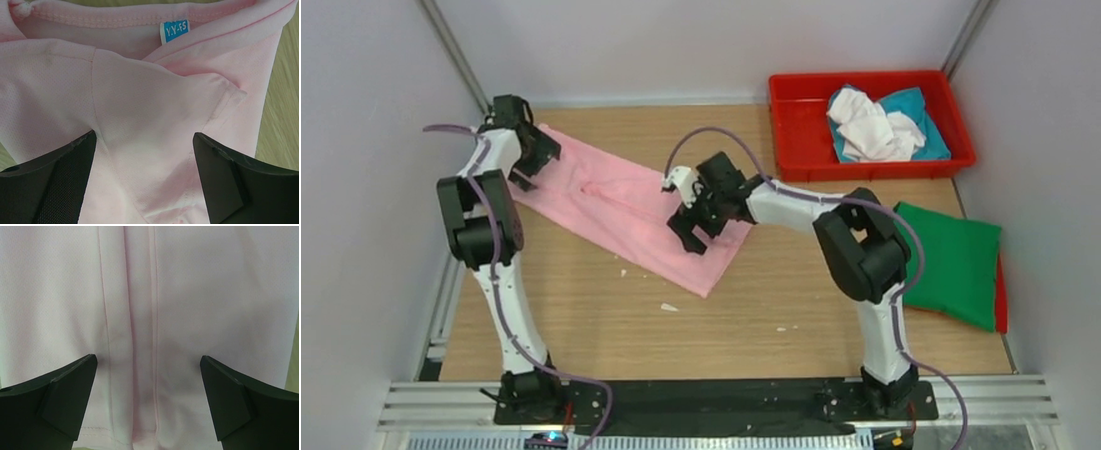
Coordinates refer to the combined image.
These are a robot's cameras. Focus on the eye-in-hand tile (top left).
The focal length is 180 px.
### Looking at the image, how far left or right of the fingertips is the blue neck label at (168, 32), in centimetres?
Close to 1.7 cm right.

### How far must the fingertips go to be at the cloth at (140, 116), in centimetres?
Roughly 1.6 cm.

### What is the projected distance from the fingertips to the blue neck label at (168, 32) along the approach direction, in centimetres?
4.6 cm or so.

